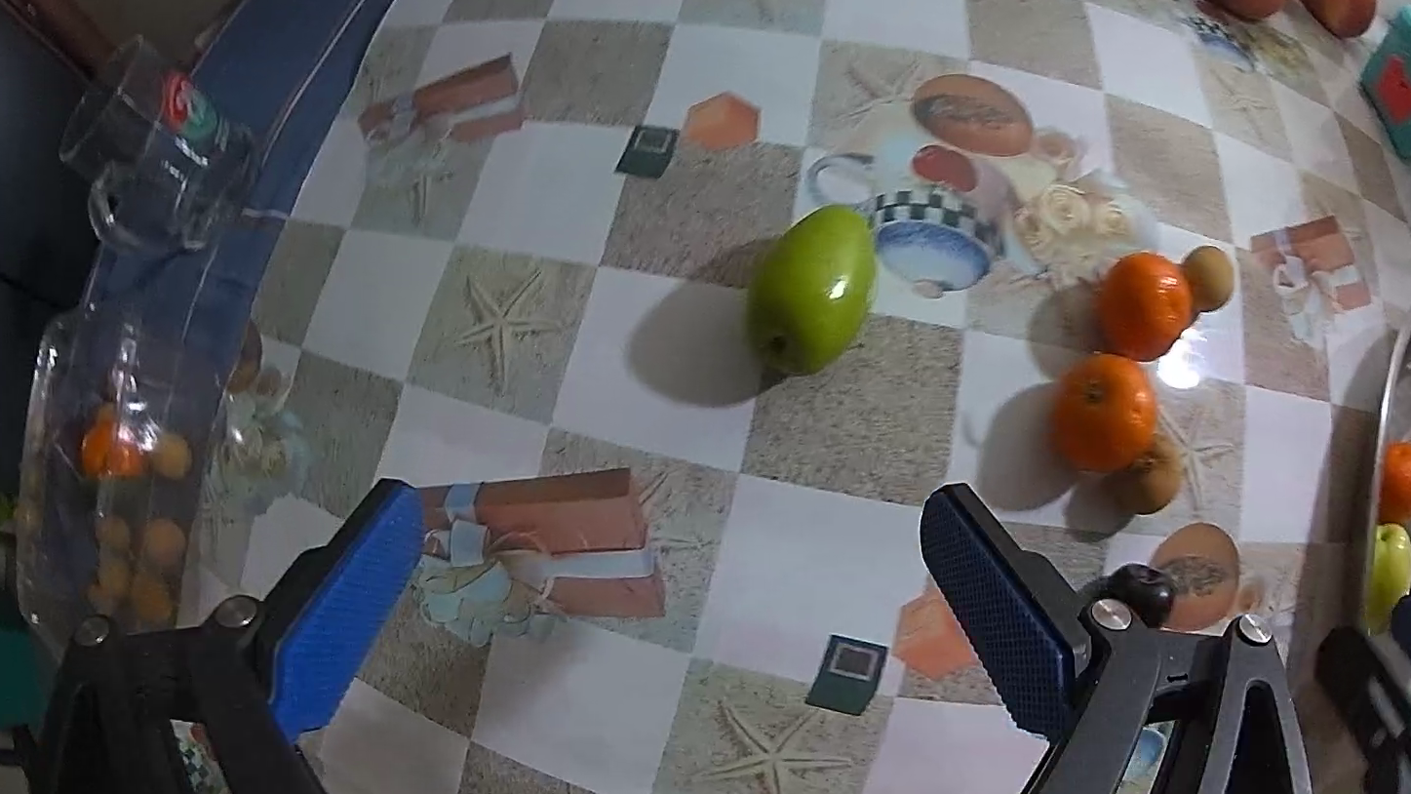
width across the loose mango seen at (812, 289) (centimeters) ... 3.8
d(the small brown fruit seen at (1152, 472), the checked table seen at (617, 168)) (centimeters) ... 22.3
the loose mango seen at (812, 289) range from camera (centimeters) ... 16.6
